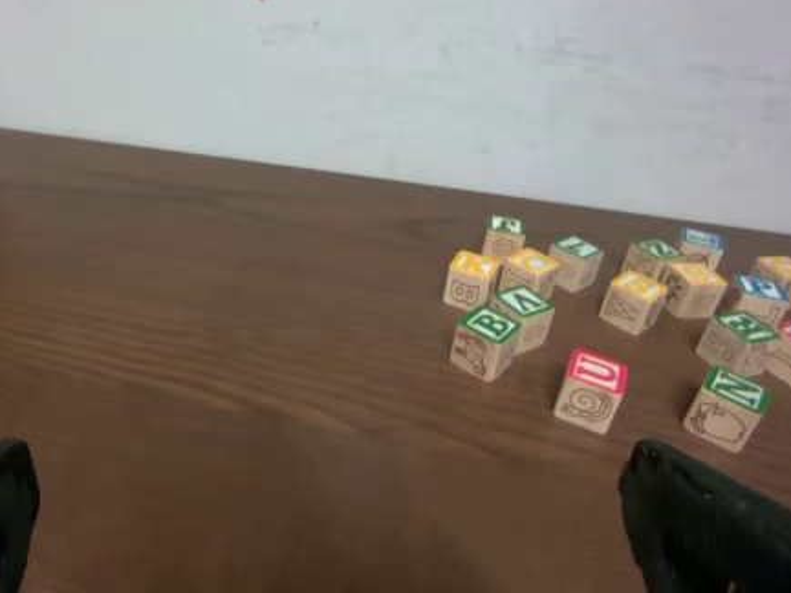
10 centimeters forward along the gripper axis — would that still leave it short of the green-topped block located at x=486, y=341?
yes

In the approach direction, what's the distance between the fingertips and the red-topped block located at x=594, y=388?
18.9 centimeters

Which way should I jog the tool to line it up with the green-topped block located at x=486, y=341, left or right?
right

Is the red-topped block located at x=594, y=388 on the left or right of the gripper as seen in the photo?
right

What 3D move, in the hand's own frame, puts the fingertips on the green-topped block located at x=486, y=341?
9.6 centimeters to the right / 12.4 centimeters down / 22.6 centimeters forward

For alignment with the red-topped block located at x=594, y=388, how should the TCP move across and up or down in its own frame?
14.7 centimeters to the right / 13.1 centimeters down

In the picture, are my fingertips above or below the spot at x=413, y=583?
above

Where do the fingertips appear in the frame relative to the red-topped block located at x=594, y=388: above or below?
below

